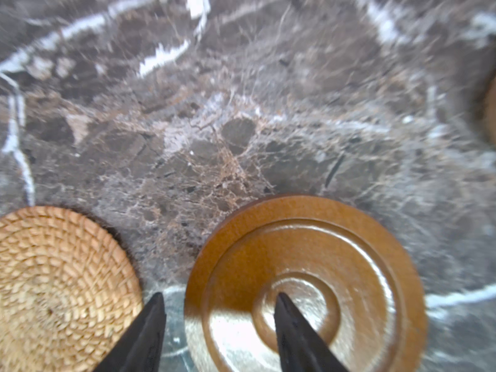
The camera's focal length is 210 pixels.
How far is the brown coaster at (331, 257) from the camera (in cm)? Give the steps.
Actual size: about 10.3 cm
Opposite edges: (188, 283), (421, 283)
Size in pixels = 421 - 188 = 233 px
Distance from the camera = focal length * actual size / size in pixels = 210 * 10.3 / 233 = 9.3 cm
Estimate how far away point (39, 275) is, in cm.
11.5
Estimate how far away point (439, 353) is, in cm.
10.3
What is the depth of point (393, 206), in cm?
9.9
